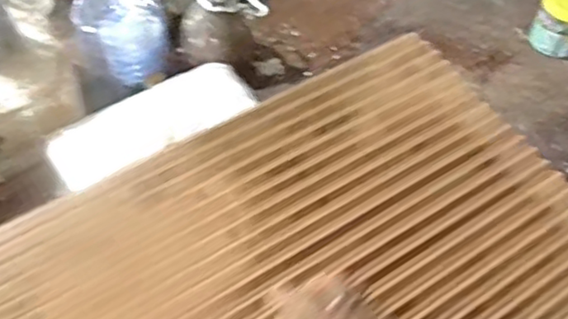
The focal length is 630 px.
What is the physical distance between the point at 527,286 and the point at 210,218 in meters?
0.31

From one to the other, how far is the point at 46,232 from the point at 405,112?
0.39 m

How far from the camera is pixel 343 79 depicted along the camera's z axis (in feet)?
2.30

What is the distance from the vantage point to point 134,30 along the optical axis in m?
0.74

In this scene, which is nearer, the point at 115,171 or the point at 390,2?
the point at 115,171

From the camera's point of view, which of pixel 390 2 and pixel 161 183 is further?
pixel 390 2

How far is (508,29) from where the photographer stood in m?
0.87

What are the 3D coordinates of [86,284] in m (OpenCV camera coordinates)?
(-0.183, 0.116, 0.600)

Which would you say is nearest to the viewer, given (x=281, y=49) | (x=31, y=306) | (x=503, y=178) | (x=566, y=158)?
(x=31, y=306)

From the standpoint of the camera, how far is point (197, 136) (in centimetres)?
66.6

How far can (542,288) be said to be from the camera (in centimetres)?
57.0

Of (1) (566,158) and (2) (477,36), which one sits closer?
(1) (566,158)

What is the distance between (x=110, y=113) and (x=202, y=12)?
0.16m

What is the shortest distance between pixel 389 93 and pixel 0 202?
0.44 m

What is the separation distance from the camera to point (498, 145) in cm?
66.6

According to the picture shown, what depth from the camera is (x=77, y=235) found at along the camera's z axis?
62.3cm

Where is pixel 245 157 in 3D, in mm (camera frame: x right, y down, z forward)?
(-39, -2, 650)

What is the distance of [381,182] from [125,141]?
274mm

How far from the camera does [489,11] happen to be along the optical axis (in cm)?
89.3

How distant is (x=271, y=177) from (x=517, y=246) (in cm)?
24.9

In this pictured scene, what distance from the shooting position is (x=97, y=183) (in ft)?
2.14

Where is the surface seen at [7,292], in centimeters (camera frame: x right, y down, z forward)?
(-24.9, 12.0, 58.4)

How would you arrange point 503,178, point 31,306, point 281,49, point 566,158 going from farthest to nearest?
point 281,49, point 566,158, point 503,178, point 31,306
